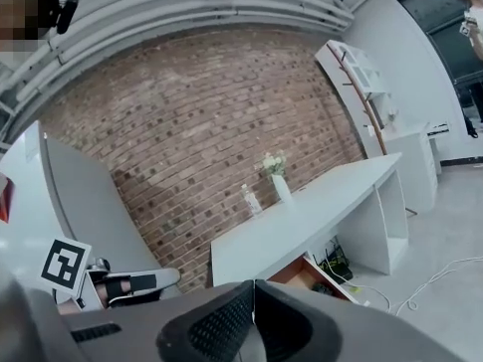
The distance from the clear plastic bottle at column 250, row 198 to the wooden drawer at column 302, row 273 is 48.2cm.
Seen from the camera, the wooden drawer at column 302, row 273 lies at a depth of 58.0cm.
